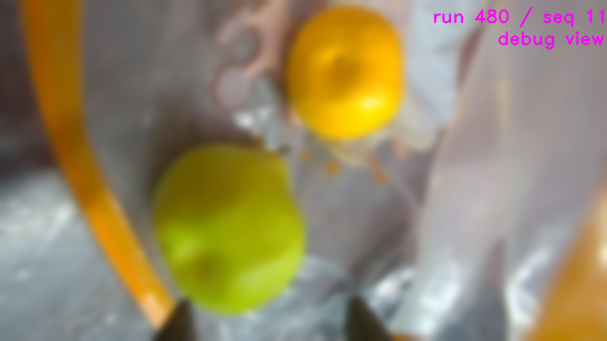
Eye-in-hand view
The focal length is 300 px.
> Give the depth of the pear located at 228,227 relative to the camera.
~12.8 cm
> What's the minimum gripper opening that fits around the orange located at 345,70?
~7.0 cm
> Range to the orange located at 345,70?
~17.5 cm
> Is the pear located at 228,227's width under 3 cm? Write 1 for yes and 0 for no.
0
